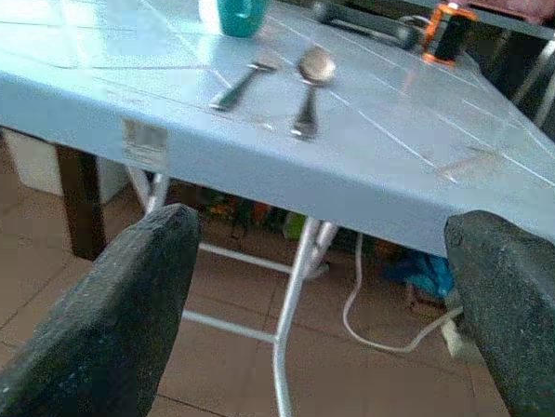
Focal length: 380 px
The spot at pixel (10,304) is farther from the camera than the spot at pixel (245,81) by 60.6 cm.
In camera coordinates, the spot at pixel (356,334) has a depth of 104.8 cm.
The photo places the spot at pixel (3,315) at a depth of 92.2 cm.
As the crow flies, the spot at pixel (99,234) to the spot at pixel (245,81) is 88.9 cm.
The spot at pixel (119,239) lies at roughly 7.7 cm from the camera.
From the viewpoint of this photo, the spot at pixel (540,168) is 33.9 cm away.
